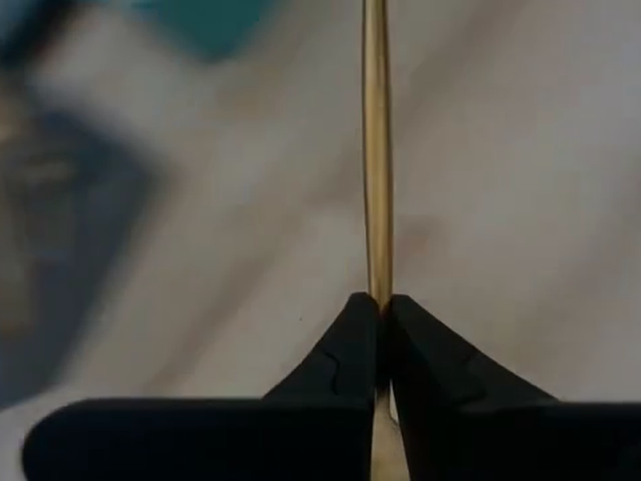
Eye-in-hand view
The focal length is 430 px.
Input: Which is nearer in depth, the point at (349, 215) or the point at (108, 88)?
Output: the point at (349, 215)
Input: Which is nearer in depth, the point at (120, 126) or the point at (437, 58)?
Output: the point at (437, 58)
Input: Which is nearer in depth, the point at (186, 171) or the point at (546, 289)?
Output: the point at (546, 289)
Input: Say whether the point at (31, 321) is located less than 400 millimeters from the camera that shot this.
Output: yes
